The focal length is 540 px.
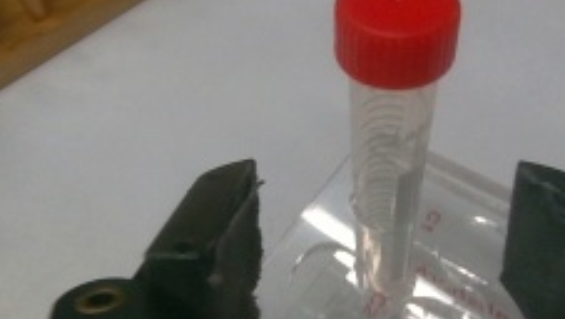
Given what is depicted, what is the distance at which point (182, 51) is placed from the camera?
28.2 centimetres

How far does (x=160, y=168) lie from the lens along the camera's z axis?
0.237 meters

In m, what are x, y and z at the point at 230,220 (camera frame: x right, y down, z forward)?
(-0.007, 0.009, 0.080)

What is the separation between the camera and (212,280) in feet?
0.234

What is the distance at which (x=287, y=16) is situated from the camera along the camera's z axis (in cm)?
29.0

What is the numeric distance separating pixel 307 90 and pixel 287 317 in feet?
0.361

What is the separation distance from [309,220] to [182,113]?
0.085 m

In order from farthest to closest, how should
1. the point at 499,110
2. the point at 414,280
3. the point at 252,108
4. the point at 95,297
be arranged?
the point at 252,108
the point at 499,110
the point at 414,280
the point at 95,297

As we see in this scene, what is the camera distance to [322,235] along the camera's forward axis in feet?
0.676

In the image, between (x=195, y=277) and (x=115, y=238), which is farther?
(x=115, y=238)

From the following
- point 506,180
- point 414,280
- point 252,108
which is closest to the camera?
point 414,280

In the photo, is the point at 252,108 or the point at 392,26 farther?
the point at 252,108

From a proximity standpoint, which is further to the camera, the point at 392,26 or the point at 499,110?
the point at 499,110

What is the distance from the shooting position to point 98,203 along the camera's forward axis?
0.230 metres

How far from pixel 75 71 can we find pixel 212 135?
0.089 meters

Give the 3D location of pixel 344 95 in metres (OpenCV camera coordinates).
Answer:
(0.029, -0.029, 0.249)

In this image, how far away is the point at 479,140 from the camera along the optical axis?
0.223 meters

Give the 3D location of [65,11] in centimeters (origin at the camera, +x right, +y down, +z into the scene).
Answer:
(-10.9, -7.5, 28.8)

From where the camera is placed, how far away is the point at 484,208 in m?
0.203

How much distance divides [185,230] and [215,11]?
0.241m

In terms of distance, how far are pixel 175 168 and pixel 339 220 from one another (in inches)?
2.96

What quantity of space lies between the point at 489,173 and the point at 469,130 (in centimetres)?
2.3

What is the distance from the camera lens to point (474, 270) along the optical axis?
0.614 feet
